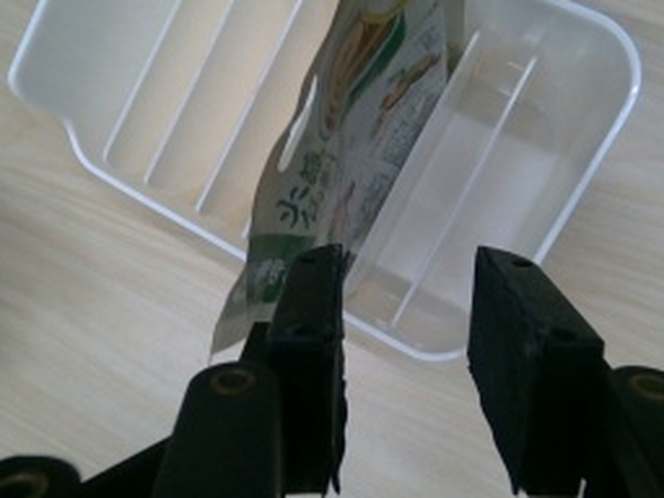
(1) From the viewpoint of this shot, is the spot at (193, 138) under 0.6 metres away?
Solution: yes
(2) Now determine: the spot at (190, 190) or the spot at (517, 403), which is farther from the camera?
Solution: Of the spot at (190, 190) and the spot at (517, 403), the one sitting further away is the spot at (190, 190).
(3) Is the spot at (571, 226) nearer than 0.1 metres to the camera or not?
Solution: no
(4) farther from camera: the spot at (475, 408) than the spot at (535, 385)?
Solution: yes
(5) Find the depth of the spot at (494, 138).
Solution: Along the camera's viewing axis, the spot at (494, 138) is 0.274 metres out.
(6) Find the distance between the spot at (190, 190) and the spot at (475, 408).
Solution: A straight line from the spot at (190, 190) to the spot at (475, 408) would be 0.185 metres long.
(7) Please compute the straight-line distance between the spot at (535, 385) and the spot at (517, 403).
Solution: The Euclidean distance from the spot at (535, 385) to the spot at (517, 403) measures 0.006 metres.
